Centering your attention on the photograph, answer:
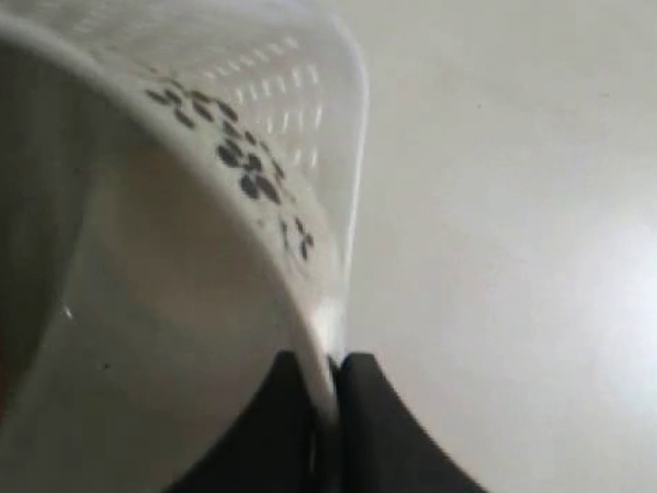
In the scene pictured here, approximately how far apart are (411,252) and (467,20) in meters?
0.094

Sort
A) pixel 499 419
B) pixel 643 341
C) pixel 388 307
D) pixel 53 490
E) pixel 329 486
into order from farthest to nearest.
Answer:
pixel 643 341
pixel 499 419
pixel 388 307
pixel 53 490
pixel 329 486

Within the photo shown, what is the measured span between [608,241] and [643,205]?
2.8cm

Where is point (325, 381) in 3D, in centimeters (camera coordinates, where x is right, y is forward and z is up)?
(0.0, 10.6, -2.1)

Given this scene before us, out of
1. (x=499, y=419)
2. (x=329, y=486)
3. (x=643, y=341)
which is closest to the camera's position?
(x=329, y=486)

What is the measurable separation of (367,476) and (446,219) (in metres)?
0.211

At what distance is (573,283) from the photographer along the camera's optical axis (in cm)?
32.3

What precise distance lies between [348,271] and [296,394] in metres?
0.161

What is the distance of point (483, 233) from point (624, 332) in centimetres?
10.6

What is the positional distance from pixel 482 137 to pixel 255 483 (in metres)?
0.232

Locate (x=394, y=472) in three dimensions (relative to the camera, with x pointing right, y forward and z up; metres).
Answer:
(0.007, 0.079, -0.026)

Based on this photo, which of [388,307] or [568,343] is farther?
[568,343]

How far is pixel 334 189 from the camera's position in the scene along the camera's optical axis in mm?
255

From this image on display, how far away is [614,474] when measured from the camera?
0.356 m

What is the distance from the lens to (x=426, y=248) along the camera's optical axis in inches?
10.98

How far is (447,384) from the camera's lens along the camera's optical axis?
0.294 metres

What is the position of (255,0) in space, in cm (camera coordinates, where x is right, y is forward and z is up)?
(-2.5, 23.0, 8.3)

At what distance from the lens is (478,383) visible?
0.303m

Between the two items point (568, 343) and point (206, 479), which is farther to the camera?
point (568, 343)

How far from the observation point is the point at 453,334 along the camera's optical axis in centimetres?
29.2

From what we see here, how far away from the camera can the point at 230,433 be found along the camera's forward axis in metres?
0.087

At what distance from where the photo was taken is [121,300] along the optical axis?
0.568 feet

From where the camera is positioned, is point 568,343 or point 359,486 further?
point 568,343
